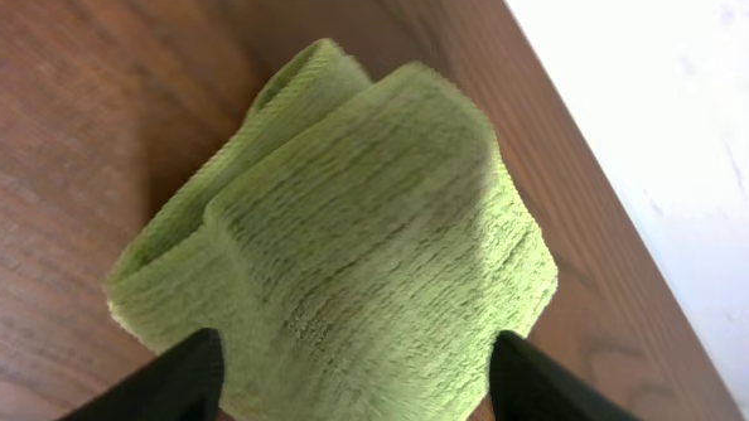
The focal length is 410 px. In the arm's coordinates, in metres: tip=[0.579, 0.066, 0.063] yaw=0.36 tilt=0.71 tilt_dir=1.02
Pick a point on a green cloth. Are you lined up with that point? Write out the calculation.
Green cloth: pixel (342, 246)
Where the gripper would land if it went straight down: (289, 314)
Error right in the image ≈ 0.017 m
Error up in the image ≈ 0.019 m
Image right, in the arm's axes = (cos(yaw), sin(yaw)) = (cos(0.36), sin(0.36)) = (0.936, 0.352)
Image up, in the arm's axes = (-sin(yaw), cos(yaw)) = (-0.352, 0.936)
Move = error right × image right + error up × image up = 0.017 × (0.936, 0.352) + 0.019 × (-0.352, 0.936) = (0.009, 0.024) m
Goal = tip + move = (0.579, 0.066) + (0.009, 0.024) = (0.588, 0.090) m
Length of the move = √(0.009² + 0.024²) = 0.026 m
Lined up (within 0.02 m)? 0.026 ≥ 0.02, so no
